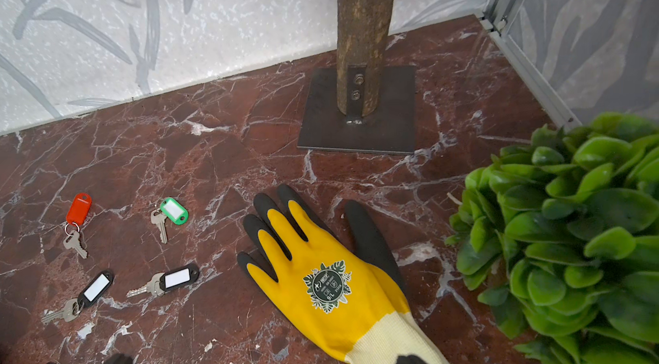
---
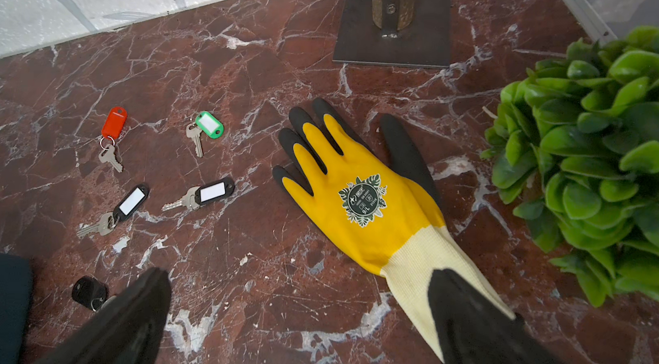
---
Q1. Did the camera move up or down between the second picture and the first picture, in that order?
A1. up

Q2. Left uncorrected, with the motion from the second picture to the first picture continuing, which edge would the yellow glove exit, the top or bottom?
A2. bottom

